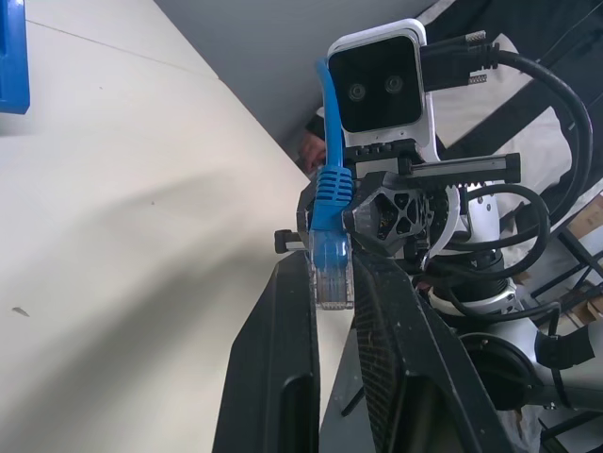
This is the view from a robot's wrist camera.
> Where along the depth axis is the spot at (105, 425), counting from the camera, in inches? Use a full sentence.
The camera is separated from the spot at (105, 425) by 6.3 inches.
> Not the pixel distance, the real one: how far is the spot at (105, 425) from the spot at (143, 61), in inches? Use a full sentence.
The Euclidean distance from the spot at (105, 425) to the spot at (143, 61) measures 15.7 inches.
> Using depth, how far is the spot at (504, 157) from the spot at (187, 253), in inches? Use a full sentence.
The real-world distance between the spot at (504, 157) and the spot at (187, 253) is approximately 8.4 inches.
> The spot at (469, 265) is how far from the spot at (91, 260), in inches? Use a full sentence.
The direct distance between the spot at (91, 260) and the spot at (469, 265) works out to 9.8 inches.
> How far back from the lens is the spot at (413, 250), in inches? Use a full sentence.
From the lens, the spot at (413, 250) is about 6.5 inches away.
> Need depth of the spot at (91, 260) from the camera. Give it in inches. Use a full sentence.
The image puts the spot at (91, 260) at a depth of 8.2 inches.
